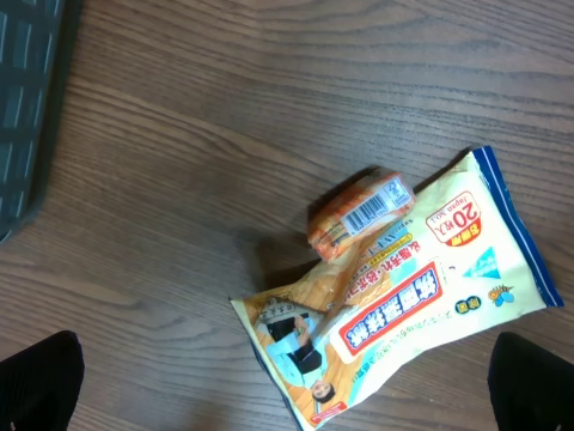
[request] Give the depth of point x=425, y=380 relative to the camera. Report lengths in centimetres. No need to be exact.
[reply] 33 cm
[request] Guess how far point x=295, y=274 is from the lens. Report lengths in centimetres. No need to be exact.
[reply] 32 cm
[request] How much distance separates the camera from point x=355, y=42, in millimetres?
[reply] 284 mm
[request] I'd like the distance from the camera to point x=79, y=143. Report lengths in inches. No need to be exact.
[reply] 12 in
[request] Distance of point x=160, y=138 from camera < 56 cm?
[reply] yes
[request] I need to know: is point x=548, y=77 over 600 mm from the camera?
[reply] no
